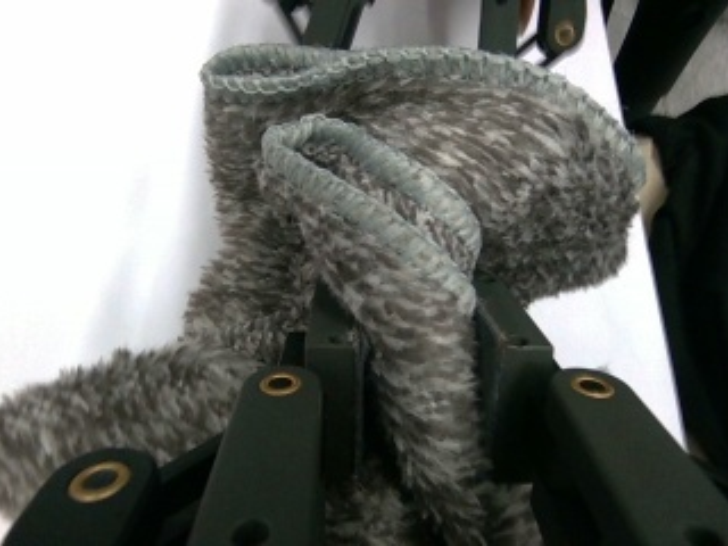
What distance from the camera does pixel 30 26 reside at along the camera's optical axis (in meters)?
0.216

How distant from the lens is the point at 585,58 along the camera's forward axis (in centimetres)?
23.1

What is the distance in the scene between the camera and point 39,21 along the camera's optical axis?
0.217 m

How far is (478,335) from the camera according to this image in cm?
8.3

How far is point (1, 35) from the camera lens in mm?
213

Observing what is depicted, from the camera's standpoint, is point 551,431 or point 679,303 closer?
point 551,431

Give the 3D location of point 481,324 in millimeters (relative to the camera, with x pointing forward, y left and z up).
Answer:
(83, -20, -9)

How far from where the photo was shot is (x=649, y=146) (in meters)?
0.339

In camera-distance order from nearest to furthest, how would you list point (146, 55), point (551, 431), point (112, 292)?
point (551, 431)
point (112, 292)
point (146, 55)

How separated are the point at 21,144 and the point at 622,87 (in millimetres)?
463

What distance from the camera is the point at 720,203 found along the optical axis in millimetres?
286

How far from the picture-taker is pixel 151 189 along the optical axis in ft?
0.647

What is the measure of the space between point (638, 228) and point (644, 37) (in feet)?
0.928

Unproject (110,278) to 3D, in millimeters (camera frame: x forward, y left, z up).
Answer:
(185, 96, -2)

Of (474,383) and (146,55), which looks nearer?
(474,383)

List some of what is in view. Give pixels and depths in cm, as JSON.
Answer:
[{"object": "fuzzy grey sock", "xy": [415, 217], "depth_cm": 8.3}, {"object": "white table cover", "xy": [39, 205], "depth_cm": 19.2}]

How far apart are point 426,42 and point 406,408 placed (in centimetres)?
19.5

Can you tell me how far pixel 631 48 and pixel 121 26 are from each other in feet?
1.297
